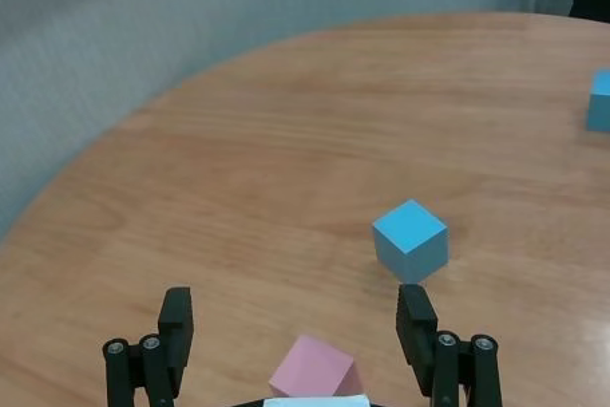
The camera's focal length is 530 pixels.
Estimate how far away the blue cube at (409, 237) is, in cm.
30.1
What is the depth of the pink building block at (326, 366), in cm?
24.7
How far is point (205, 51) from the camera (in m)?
0.59
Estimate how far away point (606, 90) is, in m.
0.34
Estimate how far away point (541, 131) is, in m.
0.37
